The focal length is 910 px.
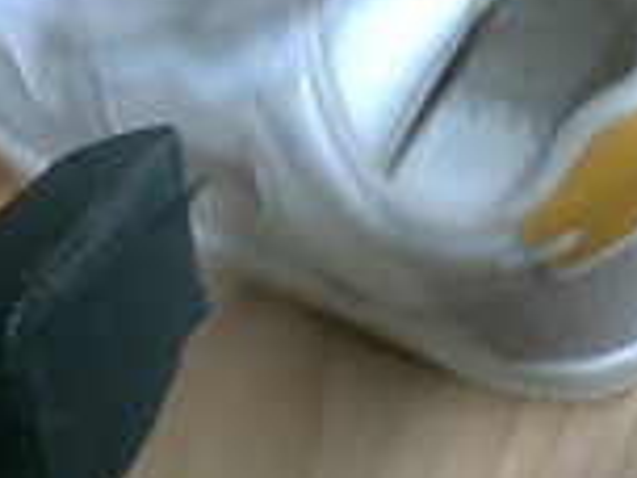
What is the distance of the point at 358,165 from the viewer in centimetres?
12.9

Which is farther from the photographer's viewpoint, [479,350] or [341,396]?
[341,396]

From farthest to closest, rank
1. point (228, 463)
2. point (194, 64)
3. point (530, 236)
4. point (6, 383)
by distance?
1. point (228, 463)
2. point (194, 64)
3. point (530, 236)
4. point (6, 383)

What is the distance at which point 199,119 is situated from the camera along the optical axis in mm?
144

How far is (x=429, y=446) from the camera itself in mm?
162

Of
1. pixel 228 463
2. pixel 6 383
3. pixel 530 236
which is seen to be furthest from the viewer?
pixel 228 463

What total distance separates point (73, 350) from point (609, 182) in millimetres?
65

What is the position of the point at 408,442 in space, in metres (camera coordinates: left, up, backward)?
(-0.017, -0.036, -0.163)

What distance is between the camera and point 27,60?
16.7cm

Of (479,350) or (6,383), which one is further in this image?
(479,350)

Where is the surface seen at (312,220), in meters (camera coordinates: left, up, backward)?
(0.000, 0.003, -0.136)

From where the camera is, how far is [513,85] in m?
0.175

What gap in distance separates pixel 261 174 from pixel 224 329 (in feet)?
0.169

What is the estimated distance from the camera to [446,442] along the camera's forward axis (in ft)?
0.530

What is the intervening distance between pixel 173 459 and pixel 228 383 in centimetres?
1.6

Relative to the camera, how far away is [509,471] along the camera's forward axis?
0.157m

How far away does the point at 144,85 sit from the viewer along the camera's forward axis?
0.150 m

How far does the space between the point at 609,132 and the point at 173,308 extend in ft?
0.180

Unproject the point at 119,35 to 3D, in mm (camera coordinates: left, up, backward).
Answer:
(32, 33, -155)

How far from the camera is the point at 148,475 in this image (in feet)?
0.558

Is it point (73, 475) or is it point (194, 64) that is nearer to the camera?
point (73, 475)

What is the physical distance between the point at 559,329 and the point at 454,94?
6.5cm
